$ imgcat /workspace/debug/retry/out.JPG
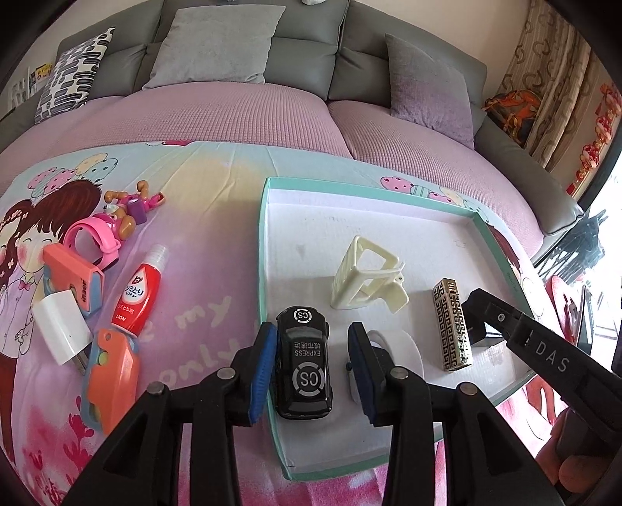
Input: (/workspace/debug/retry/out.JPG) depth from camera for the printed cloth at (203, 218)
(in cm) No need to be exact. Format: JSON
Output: {"value_cm": 20}
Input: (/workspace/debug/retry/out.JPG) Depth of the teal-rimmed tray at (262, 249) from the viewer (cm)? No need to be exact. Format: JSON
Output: {"value_cm": 16}
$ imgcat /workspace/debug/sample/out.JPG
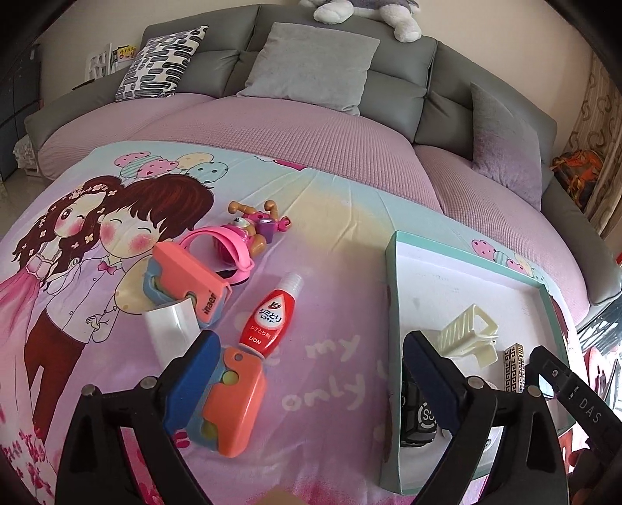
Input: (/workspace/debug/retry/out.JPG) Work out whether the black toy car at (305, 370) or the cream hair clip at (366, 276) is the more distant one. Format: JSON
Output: {"value": "cream hair clip"}
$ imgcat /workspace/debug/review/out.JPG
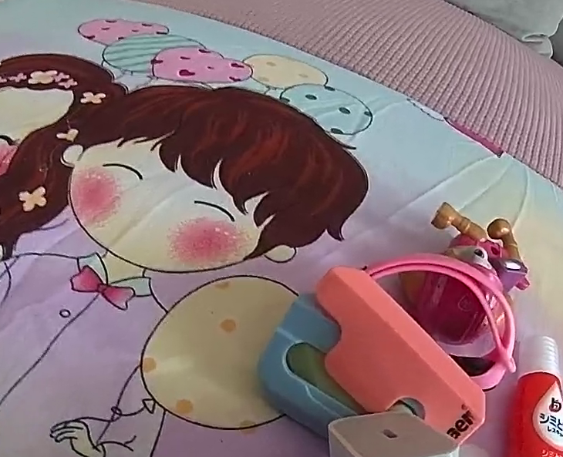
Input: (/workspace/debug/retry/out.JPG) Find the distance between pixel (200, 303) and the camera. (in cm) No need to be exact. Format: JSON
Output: {"value_cm": 16}
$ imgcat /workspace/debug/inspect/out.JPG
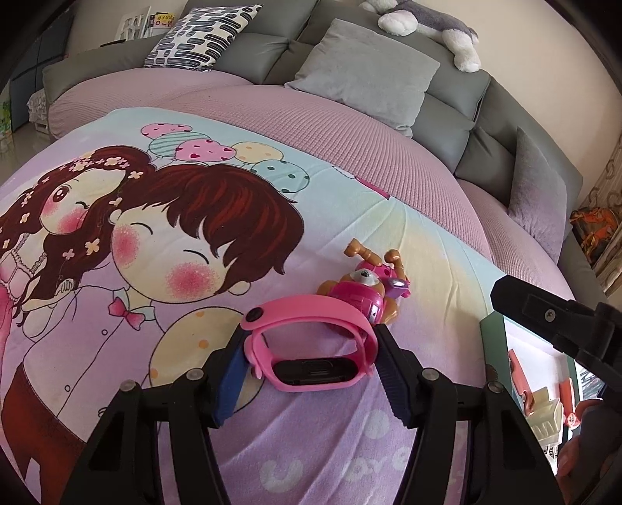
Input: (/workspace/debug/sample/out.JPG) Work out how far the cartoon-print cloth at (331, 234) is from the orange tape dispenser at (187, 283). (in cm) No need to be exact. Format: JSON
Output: {"value_cm": 15}
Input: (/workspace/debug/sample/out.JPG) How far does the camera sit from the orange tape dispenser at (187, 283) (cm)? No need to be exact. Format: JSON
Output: {"value_cm": 15}
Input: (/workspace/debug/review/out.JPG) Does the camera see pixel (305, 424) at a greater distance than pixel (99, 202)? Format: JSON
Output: {"value": false}
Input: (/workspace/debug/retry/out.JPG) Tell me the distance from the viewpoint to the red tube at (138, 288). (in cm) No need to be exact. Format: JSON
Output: {"value_cm": 13}
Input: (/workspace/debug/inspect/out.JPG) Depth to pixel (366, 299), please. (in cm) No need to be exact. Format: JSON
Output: {"value_cm": 12}
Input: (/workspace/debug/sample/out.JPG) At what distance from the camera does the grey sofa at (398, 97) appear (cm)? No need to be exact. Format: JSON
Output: {"value_cm": 67}
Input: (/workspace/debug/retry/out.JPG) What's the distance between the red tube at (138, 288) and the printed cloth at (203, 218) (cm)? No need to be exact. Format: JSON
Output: {"value_cm": 9}
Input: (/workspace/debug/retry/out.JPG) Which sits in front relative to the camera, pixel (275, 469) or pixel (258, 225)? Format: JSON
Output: {"value": "pixel (275, 469)"}
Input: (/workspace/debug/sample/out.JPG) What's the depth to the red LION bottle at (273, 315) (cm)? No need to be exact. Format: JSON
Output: {"value_cm": 16}
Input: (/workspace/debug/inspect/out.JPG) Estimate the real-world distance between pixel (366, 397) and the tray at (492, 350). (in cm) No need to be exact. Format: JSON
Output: {"value_cm": 14}
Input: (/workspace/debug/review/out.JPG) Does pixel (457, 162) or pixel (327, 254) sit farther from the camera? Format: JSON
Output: {"value": "pixel (457, 162)"}
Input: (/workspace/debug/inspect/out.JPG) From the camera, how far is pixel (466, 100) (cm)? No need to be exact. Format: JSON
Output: {"value_cm": 60}
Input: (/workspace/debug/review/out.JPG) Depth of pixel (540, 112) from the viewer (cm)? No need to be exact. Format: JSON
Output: {"value_cm": 44}
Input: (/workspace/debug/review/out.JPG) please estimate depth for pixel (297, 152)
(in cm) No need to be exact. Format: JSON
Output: {"value_cm": 25}
